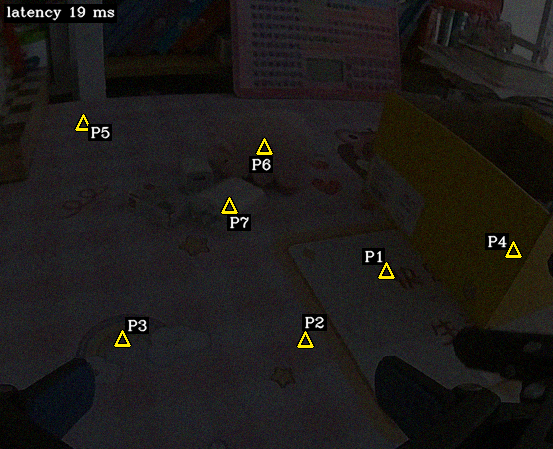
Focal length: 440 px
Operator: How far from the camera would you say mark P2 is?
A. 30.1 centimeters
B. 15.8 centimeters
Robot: A
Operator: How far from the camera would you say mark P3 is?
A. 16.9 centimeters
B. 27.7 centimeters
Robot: B
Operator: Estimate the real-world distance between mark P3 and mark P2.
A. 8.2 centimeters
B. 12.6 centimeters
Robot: B
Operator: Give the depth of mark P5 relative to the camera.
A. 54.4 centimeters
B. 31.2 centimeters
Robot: A
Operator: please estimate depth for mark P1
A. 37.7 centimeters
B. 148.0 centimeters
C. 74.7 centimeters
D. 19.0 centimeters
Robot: A
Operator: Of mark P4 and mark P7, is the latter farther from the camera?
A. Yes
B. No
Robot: A
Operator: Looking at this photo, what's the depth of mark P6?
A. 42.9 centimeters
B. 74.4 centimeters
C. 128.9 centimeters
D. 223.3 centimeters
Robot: A
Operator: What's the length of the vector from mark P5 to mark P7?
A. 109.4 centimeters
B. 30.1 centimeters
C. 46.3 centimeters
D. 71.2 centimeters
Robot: B
